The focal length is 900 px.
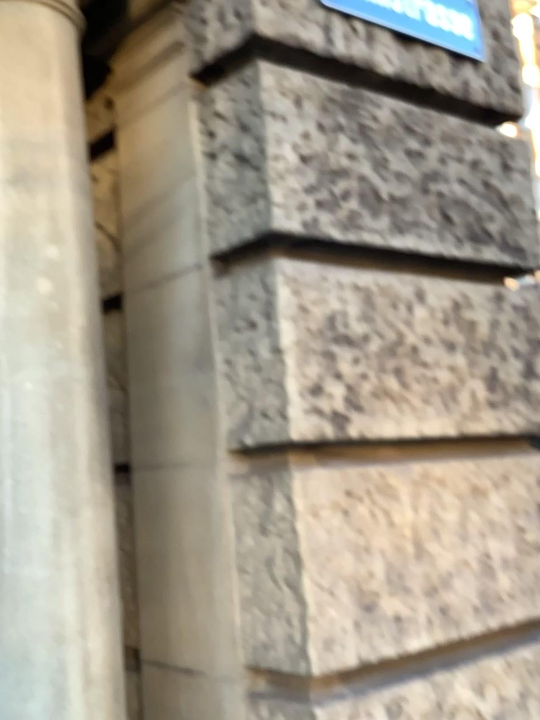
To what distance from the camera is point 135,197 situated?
8.49ft

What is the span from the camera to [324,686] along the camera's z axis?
211cm

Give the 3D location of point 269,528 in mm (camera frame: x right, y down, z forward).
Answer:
(-2, 391, 2140)

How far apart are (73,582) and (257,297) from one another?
0.79 meters

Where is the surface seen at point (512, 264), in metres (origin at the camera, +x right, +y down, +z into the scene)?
(0.74, -0.29, 2.80)

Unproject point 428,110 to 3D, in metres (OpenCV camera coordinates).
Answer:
(0.47, -0.74, 2.66)

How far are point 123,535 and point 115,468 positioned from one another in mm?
235

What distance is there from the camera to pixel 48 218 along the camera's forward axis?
6.71 feet

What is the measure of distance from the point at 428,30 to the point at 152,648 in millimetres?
1933

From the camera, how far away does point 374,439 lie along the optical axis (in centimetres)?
234

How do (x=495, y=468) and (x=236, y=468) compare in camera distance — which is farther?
(x=495, y=468)

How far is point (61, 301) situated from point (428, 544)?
3.63 ft

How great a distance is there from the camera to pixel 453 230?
8.72 ft

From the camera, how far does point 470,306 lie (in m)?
2.62

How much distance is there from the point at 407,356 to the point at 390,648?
730 mm

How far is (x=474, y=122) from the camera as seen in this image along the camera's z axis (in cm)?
281

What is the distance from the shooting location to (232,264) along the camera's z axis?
7.43ft

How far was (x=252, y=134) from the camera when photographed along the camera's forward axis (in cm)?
225

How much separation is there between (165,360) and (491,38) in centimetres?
152
